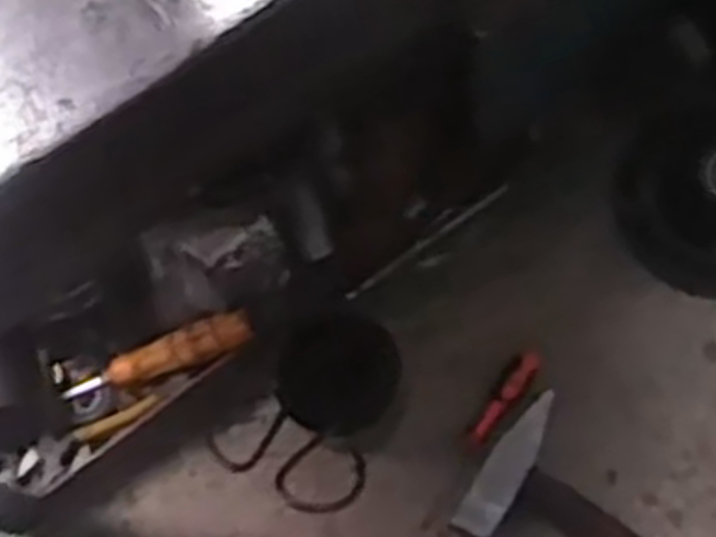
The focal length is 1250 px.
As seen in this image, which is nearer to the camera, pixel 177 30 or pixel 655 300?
pixel 177 30

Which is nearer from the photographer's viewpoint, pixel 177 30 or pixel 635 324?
pixel 177 30

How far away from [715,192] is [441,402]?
0.850 ft

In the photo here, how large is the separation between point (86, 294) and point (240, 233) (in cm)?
12.1

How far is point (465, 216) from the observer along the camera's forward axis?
37.08 inches

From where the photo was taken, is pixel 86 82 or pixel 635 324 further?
pixel 635 324

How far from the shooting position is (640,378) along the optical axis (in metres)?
0.930

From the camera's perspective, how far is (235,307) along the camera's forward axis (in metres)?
0.901

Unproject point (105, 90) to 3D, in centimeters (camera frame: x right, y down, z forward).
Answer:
(-10.4, -7.4, 52.5)

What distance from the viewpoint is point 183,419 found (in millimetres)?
934

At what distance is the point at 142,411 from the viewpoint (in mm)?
932

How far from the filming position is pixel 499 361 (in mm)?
942

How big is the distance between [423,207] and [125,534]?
1.049ft

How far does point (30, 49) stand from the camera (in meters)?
0.535

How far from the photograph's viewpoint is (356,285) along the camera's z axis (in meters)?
0.937

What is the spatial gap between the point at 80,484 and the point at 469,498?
0.926 ft

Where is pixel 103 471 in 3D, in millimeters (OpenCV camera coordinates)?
(-184, 147, 934)

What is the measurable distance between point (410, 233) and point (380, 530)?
216 millimetres

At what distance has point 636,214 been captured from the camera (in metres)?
0.955

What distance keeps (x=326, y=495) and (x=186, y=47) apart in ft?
1.524

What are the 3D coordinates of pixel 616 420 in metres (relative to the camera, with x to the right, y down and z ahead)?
(0.192, 0.113, 0.923)
